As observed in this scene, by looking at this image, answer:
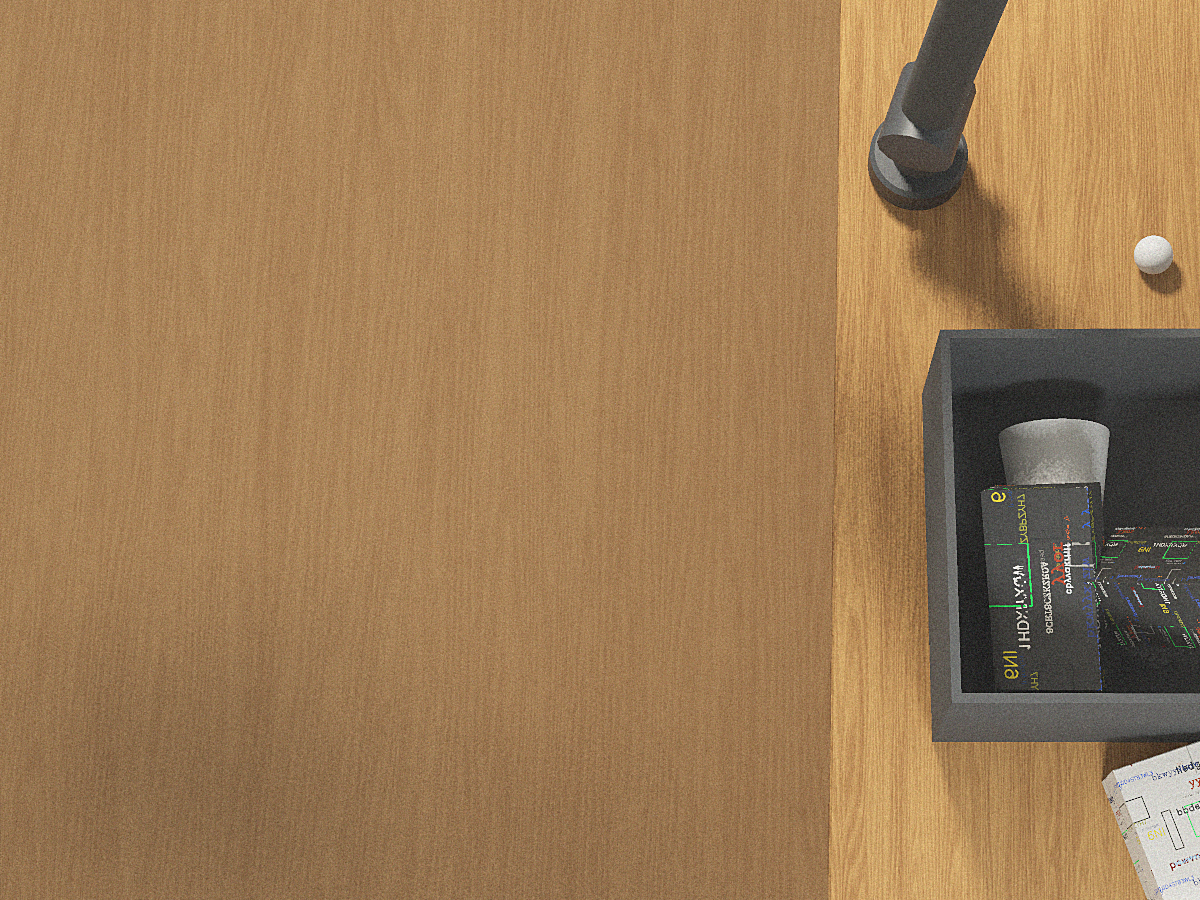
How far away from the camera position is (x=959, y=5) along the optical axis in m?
1.946

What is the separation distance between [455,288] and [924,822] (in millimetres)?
1206

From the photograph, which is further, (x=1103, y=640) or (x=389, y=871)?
(x=389, y=871)

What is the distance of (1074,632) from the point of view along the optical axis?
2088 millimetres

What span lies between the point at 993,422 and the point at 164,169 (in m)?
1.341

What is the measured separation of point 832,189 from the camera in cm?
317.3

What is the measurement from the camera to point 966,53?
2015mm

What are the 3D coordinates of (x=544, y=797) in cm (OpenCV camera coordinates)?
(-6.3, 39.3, 297.6)

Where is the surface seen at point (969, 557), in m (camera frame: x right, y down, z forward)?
(0.309, 0.090, 2.202)

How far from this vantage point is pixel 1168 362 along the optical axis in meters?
2.137

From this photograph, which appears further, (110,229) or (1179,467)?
(110,229)

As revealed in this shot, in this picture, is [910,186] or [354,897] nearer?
[910,186]

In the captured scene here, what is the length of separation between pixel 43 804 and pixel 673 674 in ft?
2.403

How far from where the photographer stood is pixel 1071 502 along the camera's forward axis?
2.078 m

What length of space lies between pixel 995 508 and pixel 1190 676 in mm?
228

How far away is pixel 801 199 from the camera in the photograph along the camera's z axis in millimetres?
3170

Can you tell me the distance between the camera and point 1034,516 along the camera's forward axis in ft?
6.866

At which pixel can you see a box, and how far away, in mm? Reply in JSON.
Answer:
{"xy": [1046, 587], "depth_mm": 2095}
